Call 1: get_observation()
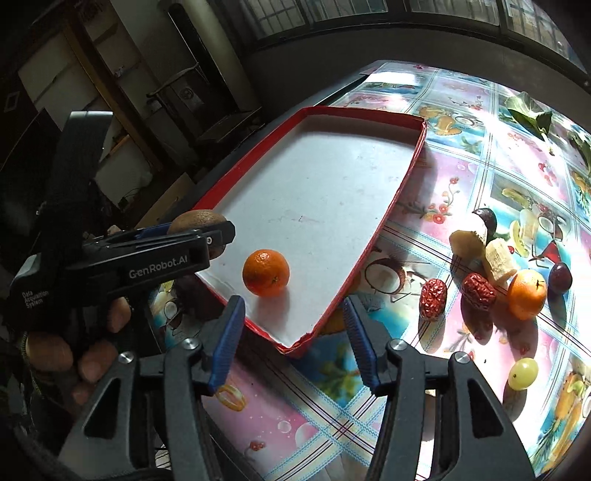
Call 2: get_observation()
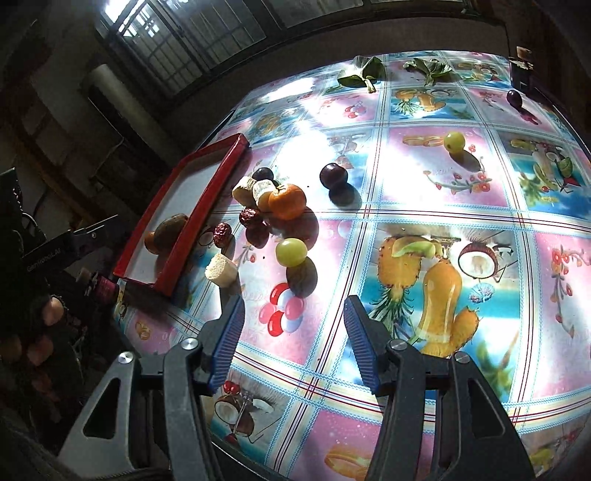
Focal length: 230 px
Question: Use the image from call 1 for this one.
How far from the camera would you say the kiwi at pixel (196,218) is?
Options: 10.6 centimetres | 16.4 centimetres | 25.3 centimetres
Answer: 16.4 centimetres

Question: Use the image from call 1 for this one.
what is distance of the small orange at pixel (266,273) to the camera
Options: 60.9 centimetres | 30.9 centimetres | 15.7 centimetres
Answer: 15.7 centimetres

